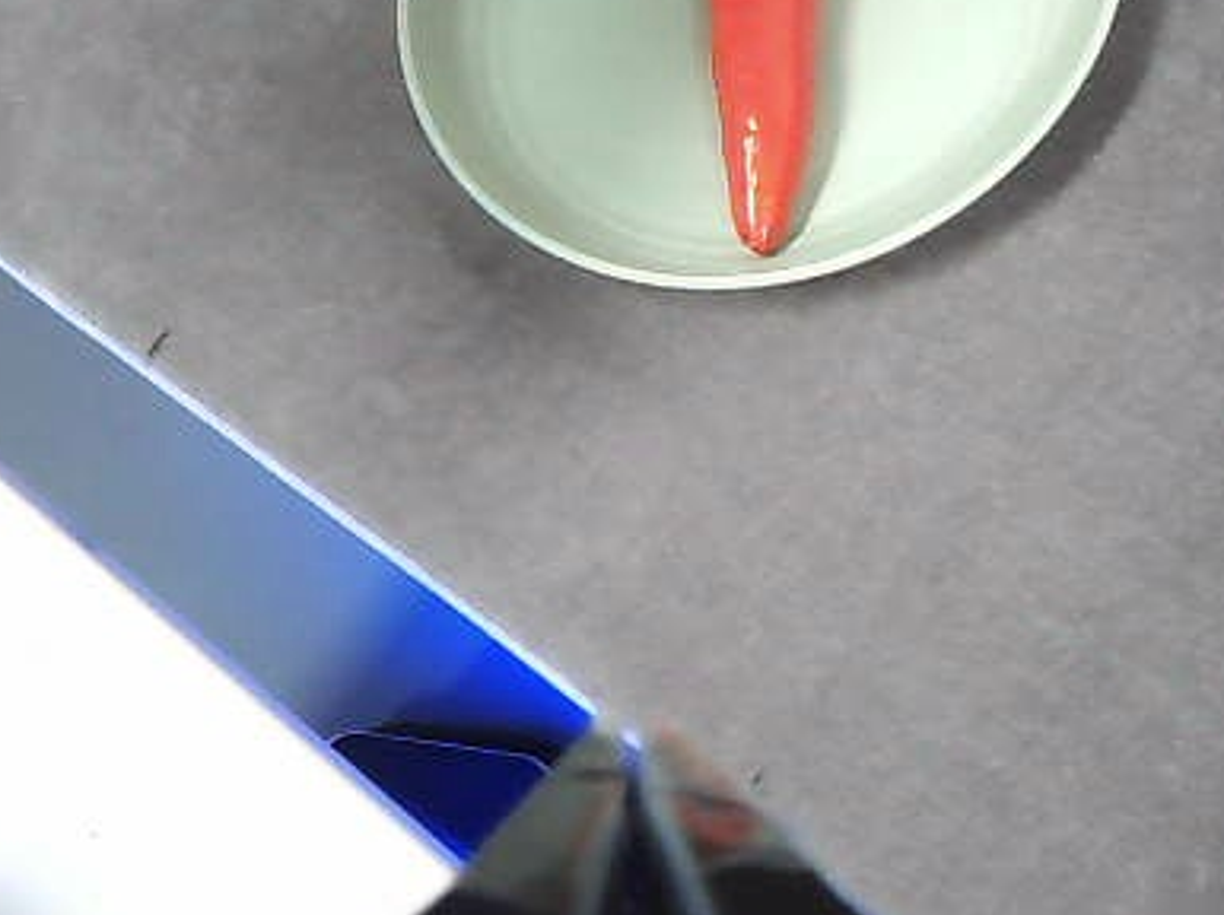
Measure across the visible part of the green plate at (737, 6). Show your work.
Physical size ≈ 19.4 cm
Opposite edges: (398, 11), (1114, 2)
Size in the image = √((1114 − 398)² + (11 − 2)²) = 716 px
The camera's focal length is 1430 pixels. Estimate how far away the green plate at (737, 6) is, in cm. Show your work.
Distance from the camera = focal length × physical size / size in the image = 1430 × 19.4 / 716 = 38.7 cm
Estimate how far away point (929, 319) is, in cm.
37.4
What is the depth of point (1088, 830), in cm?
32.9
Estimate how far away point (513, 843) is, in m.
0.104
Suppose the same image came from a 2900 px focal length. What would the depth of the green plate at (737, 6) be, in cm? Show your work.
Distance from the camera = focal length × physical size / size in the image = 2900 × 19.4 / 716 = 78.6 cm
